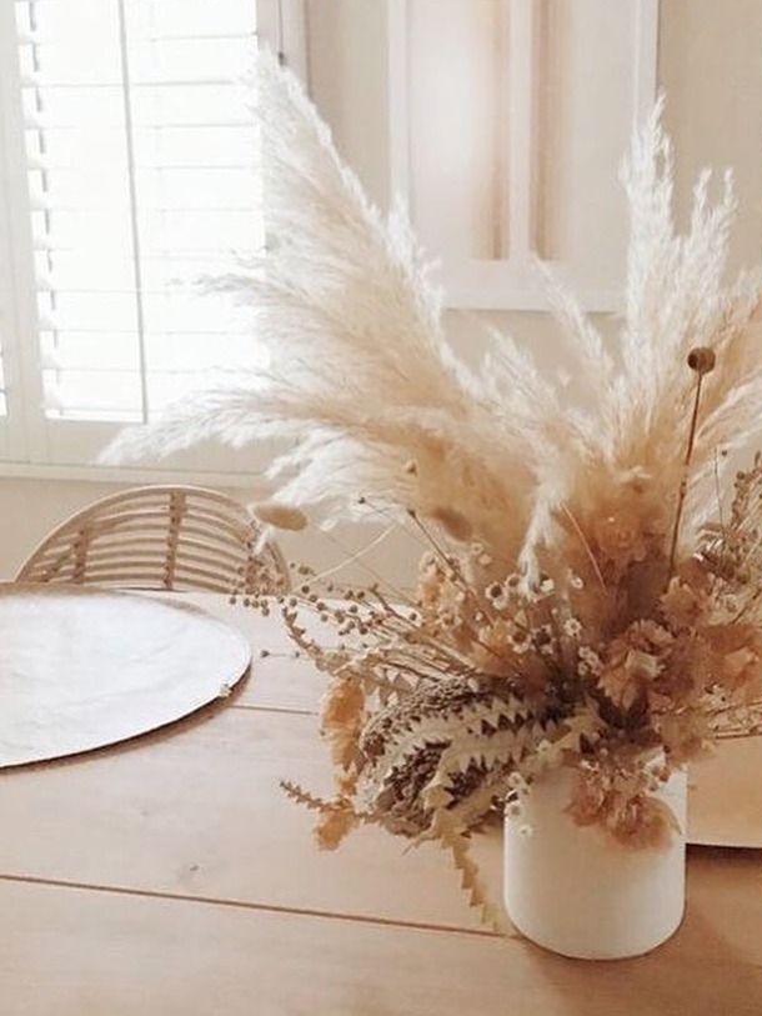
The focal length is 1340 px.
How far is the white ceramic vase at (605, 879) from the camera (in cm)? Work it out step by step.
Edges: (567, 774), (567, 958)
Real size ~ 14.0 cm
Size in pixels = 958 - 774 = 184 px
Distance from the camera = focal length * real size / size in pixels = 1340 * 14.0 / 184 = 102.0 cm
